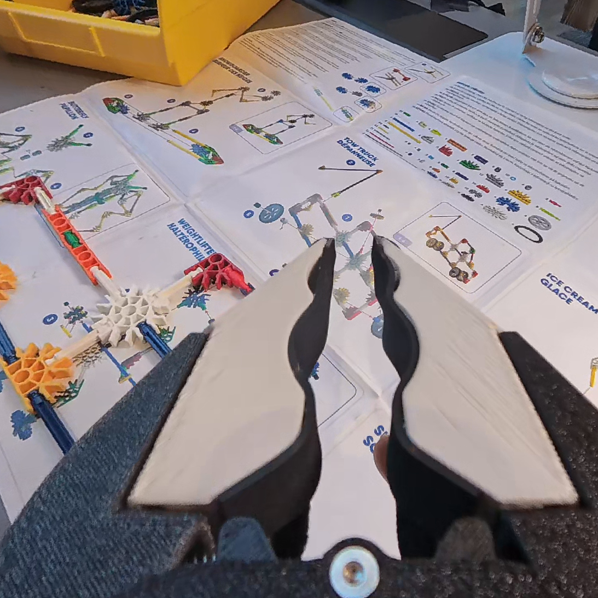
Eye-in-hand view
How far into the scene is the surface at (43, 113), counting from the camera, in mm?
385 millimeters
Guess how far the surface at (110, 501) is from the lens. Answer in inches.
2.7 inches
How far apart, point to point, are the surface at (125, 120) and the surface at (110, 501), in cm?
36.6 centimeters
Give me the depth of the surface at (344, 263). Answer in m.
0.266 meters
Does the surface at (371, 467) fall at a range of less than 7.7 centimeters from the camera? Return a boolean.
False
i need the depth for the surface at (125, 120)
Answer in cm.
37.3 centimeters
